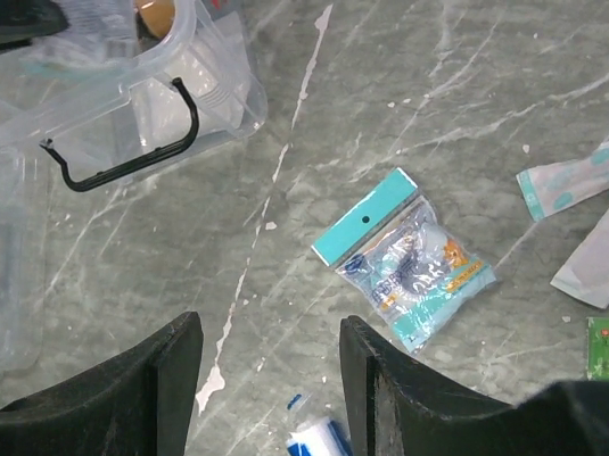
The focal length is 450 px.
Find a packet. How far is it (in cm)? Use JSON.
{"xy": [388, 247], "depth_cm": 29.2}
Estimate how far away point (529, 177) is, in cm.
27.0
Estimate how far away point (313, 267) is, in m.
0.32
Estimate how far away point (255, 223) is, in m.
0.34
